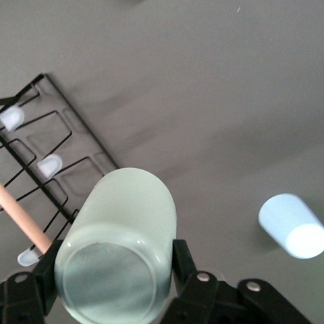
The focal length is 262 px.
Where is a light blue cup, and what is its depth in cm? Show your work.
Pixel: (293, 225)
Edges: (278, 243), (310, 210)
Size in the image = √((310 - 278)² + (243 - 210)²) = 46 px
Real size ≈ 7.1 cm
Distance = focal length · real size / size in the image = 262 · 7.1 / 46 = 40.4 cm
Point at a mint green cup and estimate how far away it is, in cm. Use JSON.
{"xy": [116, 246], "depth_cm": 11.5}
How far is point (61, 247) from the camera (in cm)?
12.4
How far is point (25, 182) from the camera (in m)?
0.452
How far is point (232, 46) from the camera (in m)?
0.368
